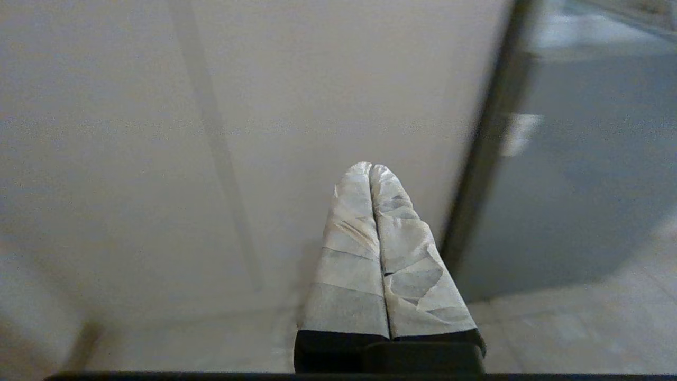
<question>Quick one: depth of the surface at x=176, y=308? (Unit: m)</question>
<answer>About 1.108 m.</answer>
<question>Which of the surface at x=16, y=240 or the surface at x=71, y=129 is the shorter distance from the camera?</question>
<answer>the surface at x=71, y=129</answer>
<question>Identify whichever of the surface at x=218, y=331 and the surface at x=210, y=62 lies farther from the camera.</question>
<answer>The surface at x=218, y=331, it's more distant.</answer>
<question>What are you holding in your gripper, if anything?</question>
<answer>I don't appear to be holding anything in my gripper.</answer>
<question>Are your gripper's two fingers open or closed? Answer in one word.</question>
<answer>Closed</answer>
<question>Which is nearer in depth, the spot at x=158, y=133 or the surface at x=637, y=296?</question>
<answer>Pretty sure it's the spot at x=158, y=133.</answer>
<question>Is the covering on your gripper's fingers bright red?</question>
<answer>No, the covering on my gripper's fingers is a pale, off-white colour.</answer>
